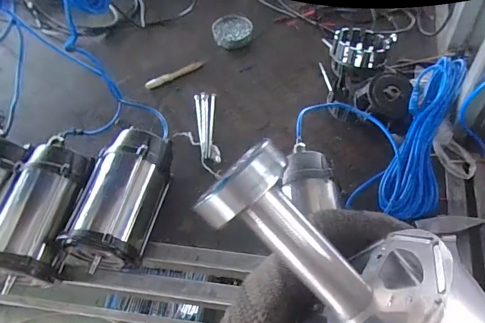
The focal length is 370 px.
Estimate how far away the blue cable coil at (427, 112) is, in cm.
76.2
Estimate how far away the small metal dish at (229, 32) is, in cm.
103.2
